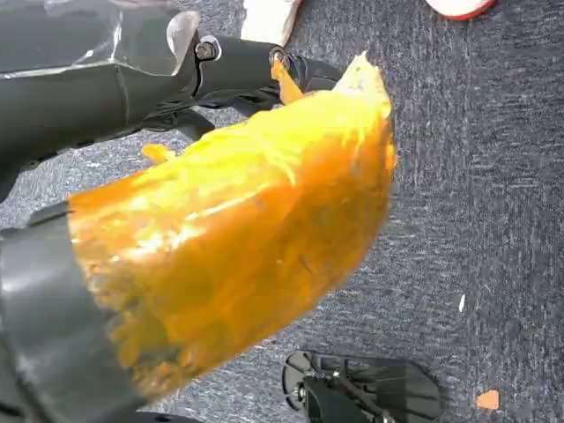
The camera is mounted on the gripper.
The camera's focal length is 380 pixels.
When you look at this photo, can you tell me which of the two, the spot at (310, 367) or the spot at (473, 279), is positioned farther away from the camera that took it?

the spot at (310, 367)

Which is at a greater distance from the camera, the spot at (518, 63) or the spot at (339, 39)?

the spot at (339, 39)

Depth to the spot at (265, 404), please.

60.0 cm

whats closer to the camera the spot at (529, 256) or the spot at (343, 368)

the spot at (529, 256)

